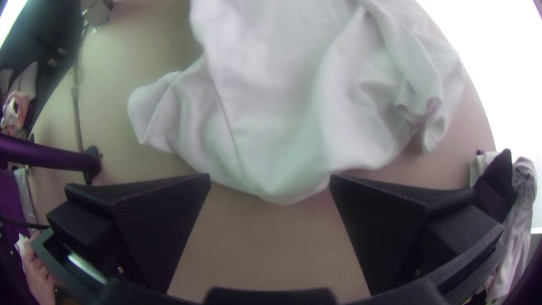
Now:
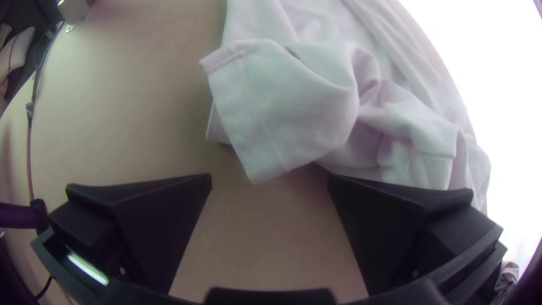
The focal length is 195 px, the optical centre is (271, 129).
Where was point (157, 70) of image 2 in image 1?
[183, 29]
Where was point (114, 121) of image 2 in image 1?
[158, 63]
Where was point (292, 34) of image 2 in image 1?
out of view
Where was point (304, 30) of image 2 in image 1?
out of view
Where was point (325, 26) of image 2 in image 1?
out of view
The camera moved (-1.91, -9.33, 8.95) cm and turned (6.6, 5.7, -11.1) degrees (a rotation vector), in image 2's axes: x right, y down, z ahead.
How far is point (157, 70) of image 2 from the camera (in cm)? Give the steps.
Match in image 1: (183, 29)
Lens distortion: too large to triangulate
Depth ≈ 16.2 cm
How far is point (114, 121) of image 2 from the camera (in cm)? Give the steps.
Match in image 1: (158, 63)
Lens distortion: too large to triangulate
Depth ≈ 14.0 cm
